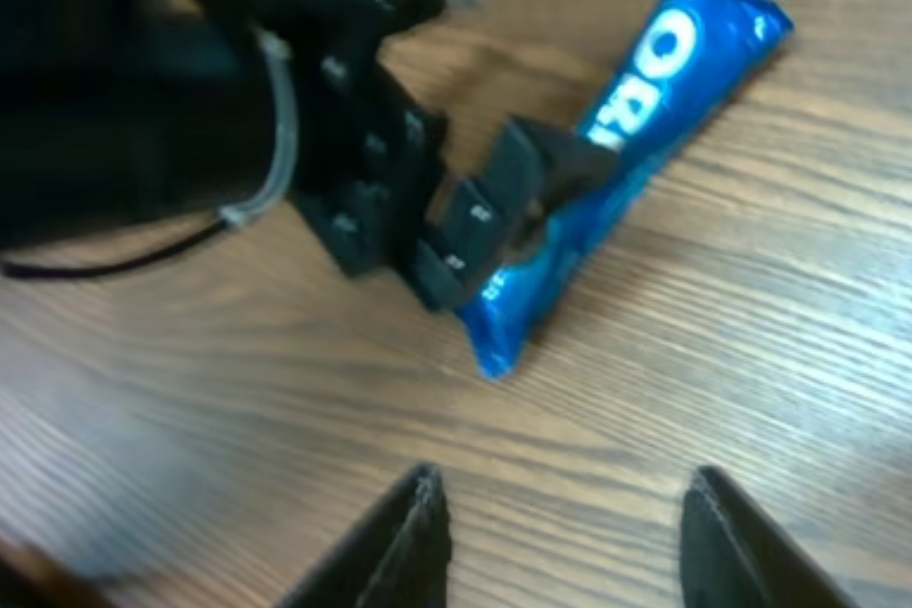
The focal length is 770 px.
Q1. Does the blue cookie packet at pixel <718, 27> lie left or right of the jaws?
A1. Right

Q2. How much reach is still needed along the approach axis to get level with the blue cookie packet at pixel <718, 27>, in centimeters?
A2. 23.5 centimetres

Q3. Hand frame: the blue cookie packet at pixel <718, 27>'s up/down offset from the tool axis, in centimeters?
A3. 1.6 centimetres up

